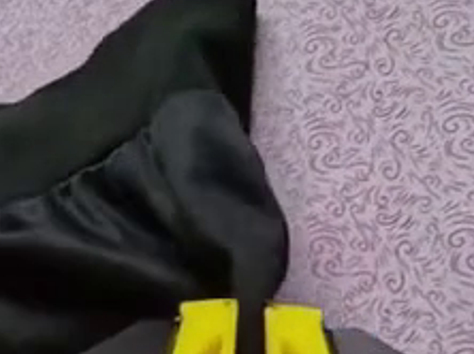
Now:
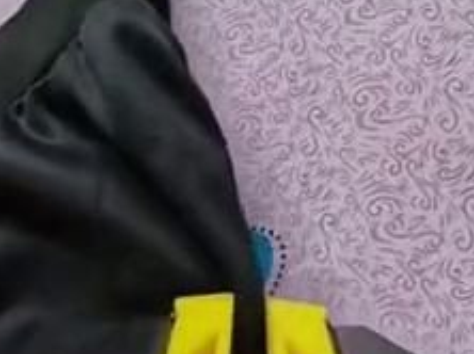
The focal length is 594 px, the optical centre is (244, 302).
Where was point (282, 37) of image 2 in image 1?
[374, 156]
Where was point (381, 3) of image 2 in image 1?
out of view
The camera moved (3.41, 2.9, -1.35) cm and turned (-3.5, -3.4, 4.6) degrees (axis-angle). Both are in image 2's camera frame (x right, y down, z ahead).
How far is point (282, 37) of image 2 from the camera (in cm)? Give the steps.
Same point in image 1: (374, 156)
Lens distortion: too large to triangulate
Depth by eye ~ 18.9 cm
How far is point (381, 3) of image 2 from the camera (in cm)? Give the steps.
Same point in image 1: out of view, so can't triangulate
Depth by eye ~ 16.8 cm
